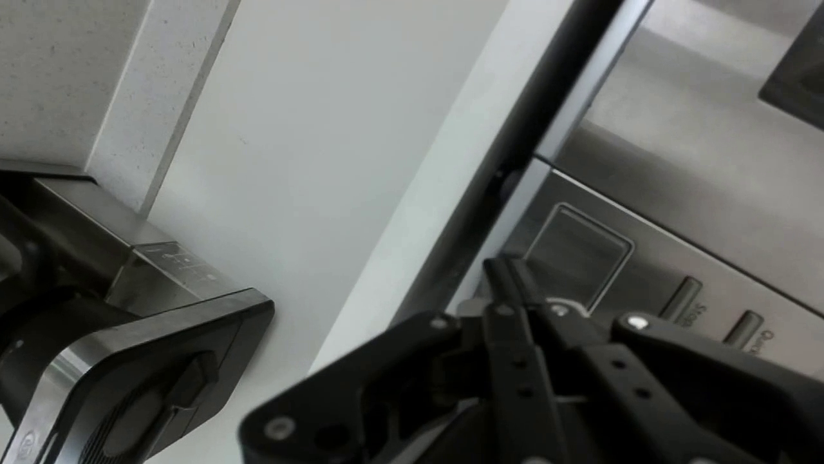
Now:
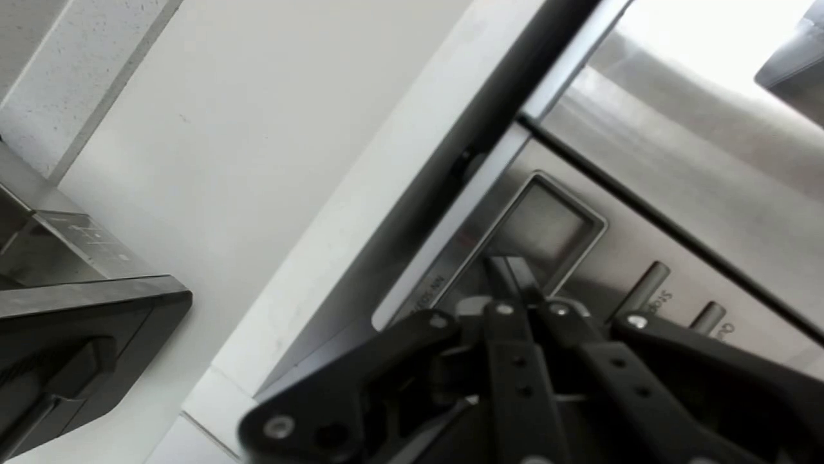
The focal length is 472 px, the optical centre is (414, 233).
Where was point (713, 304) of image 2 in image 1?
[750, 313]
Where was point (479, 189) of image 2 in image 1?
[507, 225]
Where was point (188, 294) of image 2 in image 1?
[270, 303]
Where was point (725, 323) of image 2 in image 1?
[763, 331]
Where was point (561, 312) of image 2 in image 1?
on the gripper
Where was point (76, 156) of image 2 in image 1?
[159, 189]
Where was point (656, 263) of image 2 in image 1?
[688, 278]
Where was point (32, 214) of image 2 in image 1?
[131, 249]
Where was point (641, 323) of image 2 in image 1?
on the gripper
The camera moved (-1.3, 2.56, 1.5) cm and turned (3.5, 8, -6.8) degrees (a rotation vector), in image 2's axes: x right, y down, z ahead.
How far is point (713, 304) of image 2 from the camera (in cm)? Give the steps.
Match in image 1: (750, 313)
Lens distortion: small
With the camera's turn undone = (750, 313) rotated by (-3.5, -8, 6.8) degrees = (651, 368)
Disparity in y = 368 - 304 = 64 px
Pixels from centre = 368 - 233 = 135 px
Depth = (focal length * move down - pixels from centre * move ahead) / disparity = (472 * 2.56 - 135 * 1.5) / 64 = (1208.32 - 202.5) / 64 = 1005.82 / 64 = 15.7 cm
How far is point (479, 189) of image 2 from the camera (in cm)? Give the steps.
Match in image 1: (507, 225)
Lens distortion: small
With the camera's turn undone = (507, 225) rotated by (-3.5, -8, 6.8) degrees = (439, 261)
Disparity in y = 261 - 189 = 72 px
Pixels from centre = 261 - 233 = 28 px
Depth = (focal length * move down - pixels from centre * move ahead) / disparity = (472 * 2.56 - 28 * 1.5) / 72 = (1208.32 - 42) / 72 = 1166.32 / 72 = 16.2 cm
